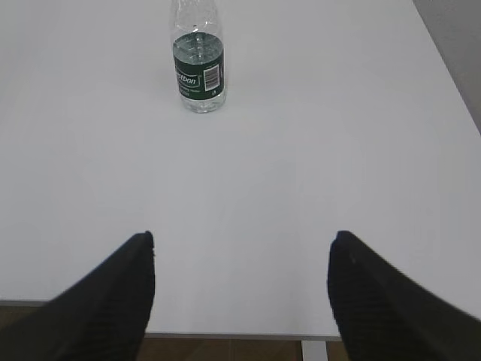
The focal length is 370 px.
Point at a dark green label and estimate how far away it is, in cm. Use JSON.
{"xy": [201, 82], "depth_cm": 42.5}
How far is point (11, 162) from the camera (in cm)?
41.7
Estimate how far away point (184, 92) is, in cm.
44.4
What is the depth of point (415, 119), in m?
0.460
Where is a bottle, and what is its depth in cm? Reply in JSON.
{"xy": [196, 29], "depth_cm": 38.6}
